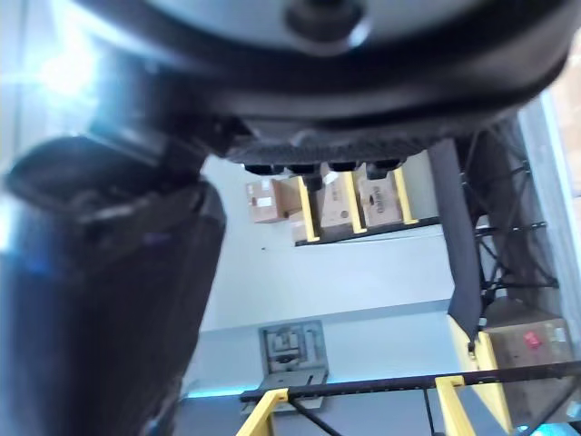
Is pixel <204, 261> less than 6 inches from the camera? True or false?
Answer: true
Depth estimate for pixel <23, 391>, please. Use inches. Number only.
Answer: 1.8
What's the z-distance of pixel <271, 49> from the camera? Use inches. Number only.
Answer: 1.8
Tell me whether pixel <162, 391> is closer to the camera than pixel <62, 271>. True or false?
Answer: false
Would you say pixel <262, 55> lies more than 4 inches from where the camera is? True or false?
Answer: false
